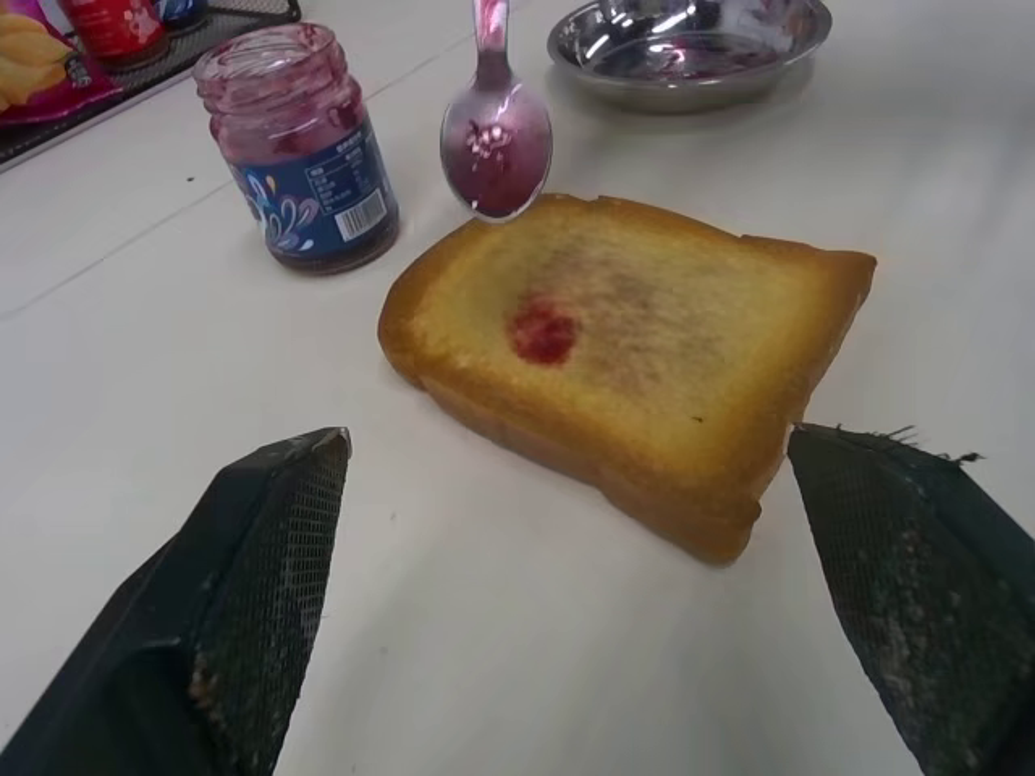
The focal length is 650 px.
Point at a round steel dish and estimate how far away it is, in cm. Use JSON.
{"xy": [692, 42], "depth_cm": 35.7}
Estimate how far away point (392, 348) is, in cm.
20.7
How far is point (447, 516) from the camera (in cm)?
18.2
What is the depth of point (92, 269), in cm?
29.9
